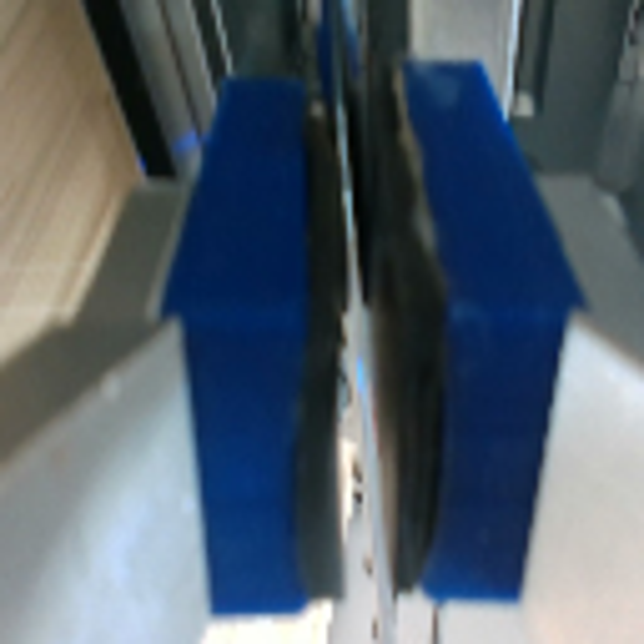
<question>Depth to the spot at (83, 173), please. Roughly is fine.</question>
<answer>0.19 m.</answer>
<question>Please tell me the depth of the spot at (67, 88) as seen from the camera. Roughly is fine.</question>
<answer>0.18 m.</answer>
<question>what is distance of the spot at (72, 249) to the camera
Roughly is fine.</question>
<answer>0.19 m.</answer>
<question>What's the range from the camera to the spot at (67, 72)? Roughly is fine.</question>
<answer>0.18 m.</answer>
<question>please estimate depth for the spot at (12, 299)
Roughly is fine.</question>
<answer>0.17 m.</answer>
<question>Report the depth value at the spot at (62, 98). Roughly is fine.</question>
<answer>0.18 m.</answer>
<question>What is the depth value of the spot at (52, 173)? Roughly is fine.</question>
<answer>0.18 m.</answer>
